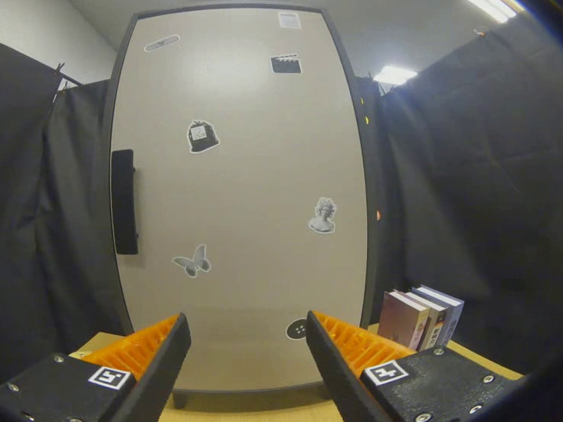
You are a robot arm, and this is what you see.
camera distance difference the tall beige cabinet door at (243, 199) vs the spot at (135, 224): 2.0 inches
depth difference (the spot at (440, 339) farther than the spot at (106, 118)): 5.3 inches
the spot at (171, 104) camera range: 11.2 inches
